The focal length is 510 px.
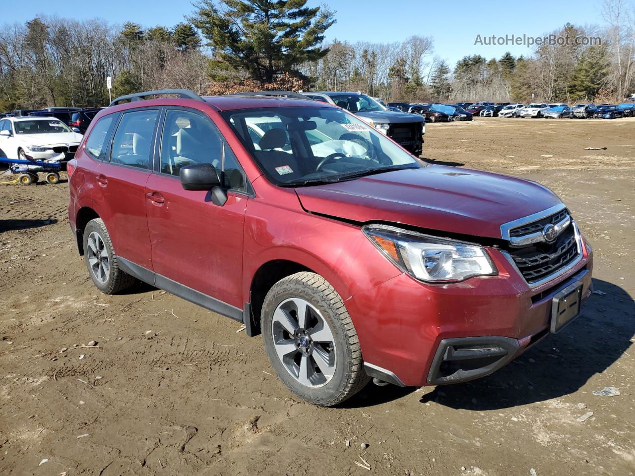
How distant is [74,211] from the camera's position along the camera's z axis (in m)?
5.25

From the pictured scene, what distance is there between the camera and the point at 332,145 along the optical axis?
12.9 ft

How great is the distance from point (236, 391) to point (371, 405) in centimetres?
89

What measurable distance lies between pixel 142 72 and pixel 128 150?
66.5 metres

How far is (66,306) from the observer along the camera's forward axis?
4973 mm

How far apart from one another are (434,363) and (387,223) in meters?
0.74

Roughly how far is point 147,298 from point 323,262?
9.55 feet

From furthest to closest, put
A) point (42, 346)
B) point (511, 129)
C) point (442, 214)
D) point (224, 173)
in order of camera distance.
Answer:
1. point (511, 129)
2. point (42, 346)
3. point (224, 173)
4. point (442, 214)

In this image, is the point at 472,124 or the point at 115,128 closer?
the point at 115,128

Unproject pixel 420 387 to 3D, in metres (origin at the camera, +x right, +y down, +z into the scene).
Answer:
(0.67, 0.98, 3.36)

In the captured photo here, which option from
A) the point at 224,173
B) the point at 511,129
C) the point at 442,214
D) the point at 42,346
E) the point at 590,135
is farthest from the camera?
the point at 511,129

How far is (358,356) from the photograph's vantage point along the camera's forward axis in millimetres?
2785

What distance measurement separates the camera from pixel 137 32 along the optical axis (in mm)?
75812

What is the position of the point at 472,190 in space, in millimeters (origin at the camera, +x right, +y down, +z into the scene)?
(941, -289, 3135)

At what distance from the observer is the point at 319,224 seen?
2885mm

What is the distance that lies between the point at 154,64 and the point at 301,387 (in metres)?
65.1

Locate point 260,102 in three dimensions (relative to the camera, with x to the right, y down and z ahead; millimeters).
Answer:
(-448, -1069, 4055)

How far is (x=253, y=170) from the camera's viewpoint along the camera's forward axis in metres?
3.35

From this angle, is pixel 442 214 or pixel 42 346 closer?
pixel 442 214

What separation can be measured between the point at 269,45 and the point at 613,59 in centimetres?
5938

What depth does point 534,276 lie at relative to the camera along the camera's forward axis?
2.78 meters

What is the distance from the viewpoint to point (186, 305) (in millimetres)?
4898

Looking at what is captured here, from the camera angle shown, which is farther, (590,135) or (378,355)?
(590,135)
